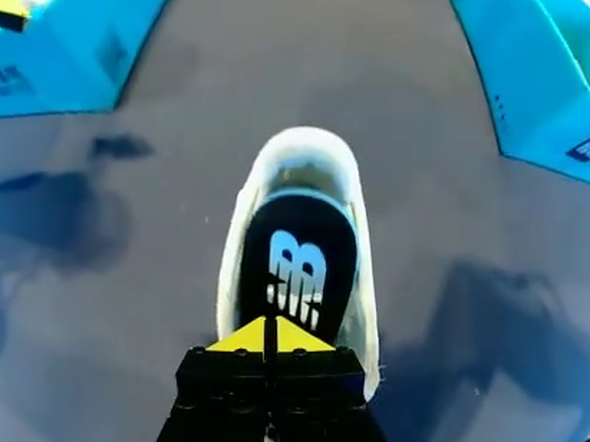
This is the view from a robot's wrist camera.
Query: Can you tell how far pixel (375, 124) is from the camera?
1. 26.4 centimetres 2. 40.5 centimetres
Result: 1
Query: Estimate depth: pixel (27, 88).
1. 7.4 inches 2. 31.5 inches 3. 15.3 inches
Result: 1
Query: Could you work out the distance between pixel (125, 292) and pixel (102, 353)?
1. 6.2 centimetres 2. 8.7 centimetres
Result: 1
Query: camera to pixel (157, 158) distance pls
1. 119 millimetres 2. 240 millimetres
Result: 2
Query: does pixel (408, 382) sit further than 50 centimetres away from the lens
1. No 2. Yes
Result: 1
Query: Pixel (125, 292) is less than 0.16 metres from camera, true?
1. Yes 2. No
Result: 2
